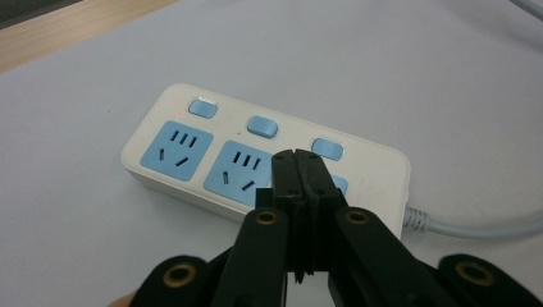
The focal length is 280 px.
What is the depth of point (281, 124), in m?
0.178
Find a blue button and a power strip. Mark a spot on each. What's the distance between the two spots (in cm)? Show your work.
Blue button: pixel (260, 125), depth: about 17.4 cm
Power strip: pixel (208, 137), depth: about 17.2 cm
Offset across the image: about 3.3 cm
Depth offset = 17.4 - 17.2 = 0.2 cm
Distance = sqrt(offset across the image^2 + depth offset^2) = sqrt(3.3^2 + 0.2^2) = 3.3 cm
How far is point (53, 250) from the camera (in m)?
0.168
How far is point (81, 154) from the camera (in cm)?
19.9
